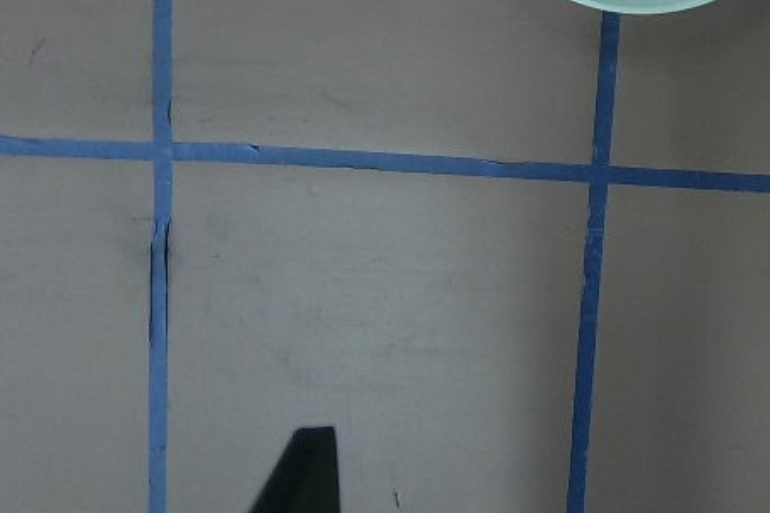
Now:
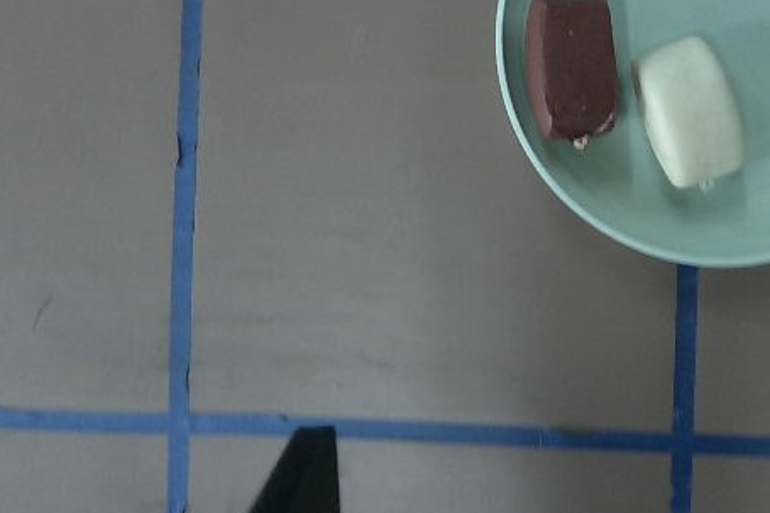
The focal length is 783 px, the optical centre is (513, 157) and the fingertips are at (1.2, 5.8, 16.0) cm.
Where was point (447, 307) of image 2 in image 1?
[399, 54]
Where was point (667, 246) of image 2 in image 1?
out of view
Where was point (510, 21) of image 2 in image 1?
out of view
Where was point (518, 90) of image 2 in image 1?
out of view
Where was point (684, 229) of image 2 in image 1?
out of view
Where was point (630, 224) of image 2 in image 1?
out of view
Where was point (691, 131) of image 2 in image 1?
out of view
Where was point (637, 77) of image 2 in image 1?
out of view
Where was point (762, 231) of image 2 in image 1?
out of view
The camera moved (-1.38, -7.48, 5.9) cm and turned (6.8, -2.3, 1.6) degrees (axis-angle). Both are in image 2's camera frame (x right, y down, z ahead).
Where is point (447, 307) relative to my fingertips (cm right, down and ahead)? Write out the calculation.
Same point in image 1: (399, 54)
Lens distortion: small
Corrected for the turn = (399, 54) rotated by (-6.8, 2.3, -1.6) degrees = (430, 151)
Shift in y = 151 - 307 = -156 px
Pixels from centre = 151 - 157 = -6 px
Depth = (focal length * move down - pixels from centre * move ahead) / shift = (783 * (-7.48) - (-6) * 5.9) / (-156) = (-5856.84 - (-35.4)) / (-156) = -5821.44 / (-156) = 37.3 cm
Right of the camera = (x - centre x) * depth / focal length = (447 - 513) * 37.3 / 783 = -3.1 cm
Down from the camera = (y - centre y) * depth / focal length = (307 - 157) * 37.3 / 783 = 7.1 cm
Offset = (right, down, depth) - fingertips = (-3.1, 7.1, 37.3) - (1.2, 5.8, 16.0) = (-4.3, 1.3, 21.3) cm
Between the fingers? no
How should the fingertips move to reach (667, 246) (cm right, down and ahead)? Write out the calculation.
Same point in image 1: out of view, so can't triangulate
Estimated depth ~ 34.6 cm
Right of the camera = (x - centre x) * depth / focal length = (667 - 513) * 34.6 / 783 = 6.8 cm
Down from the camera = (y - centre y) * depth / focal length = (246 - 157) * 34.6 / 783 = 3.9 cm
Offset = (right, down, depth) - fingertips = (6.8, 3.9, 34.6) - (1.2, 5.8, 16.0) = (5.6, -1.9, 18.6) cm
Between the fingers? no
